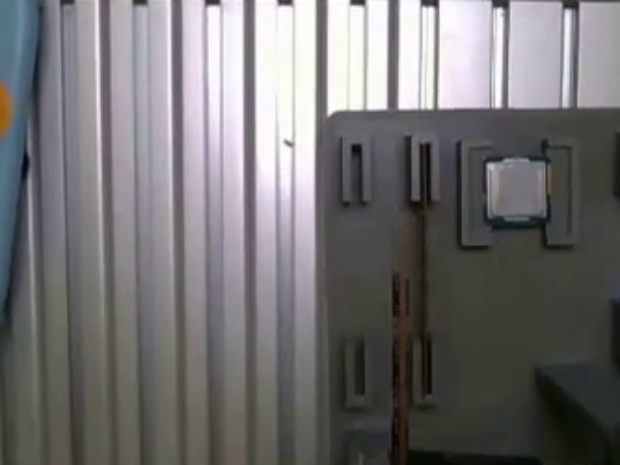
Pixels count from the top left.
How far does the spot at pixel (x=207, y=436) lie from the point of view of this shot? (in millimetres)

About 421 mm.

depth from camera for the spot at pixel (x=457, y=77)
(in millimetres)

About 407 mm.

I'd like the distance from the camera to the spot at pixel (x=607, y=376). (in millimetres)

About 385 mm.

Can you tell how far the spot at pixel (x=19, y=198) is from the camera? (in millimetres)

About 413 mm.

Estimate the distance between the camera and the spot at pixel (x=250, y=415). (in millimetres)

About 421 mm.

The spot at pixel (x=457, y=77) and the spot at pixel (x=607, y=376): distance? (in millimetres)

About 182 mm.

